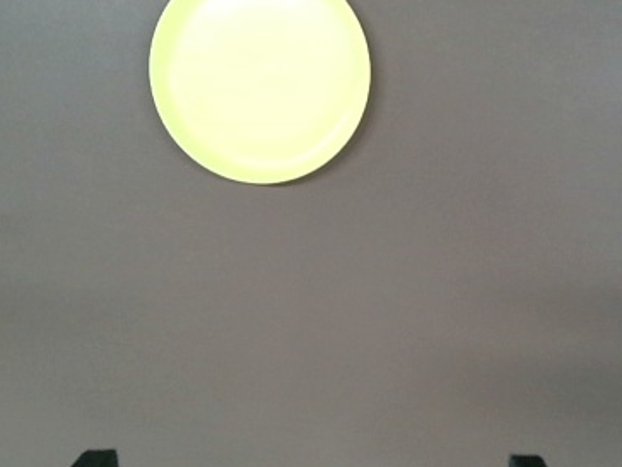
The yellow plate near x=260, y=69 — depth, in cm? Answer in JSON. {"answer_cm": 57.0}
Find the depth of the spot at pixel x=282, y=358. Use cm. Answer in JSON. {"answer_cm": 62.0}
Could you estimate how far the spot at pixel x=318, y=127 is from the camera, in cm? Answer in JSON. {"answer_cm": 57.1}
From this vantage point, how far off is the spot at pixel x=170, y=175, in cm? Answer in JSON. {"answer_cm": 60.2}
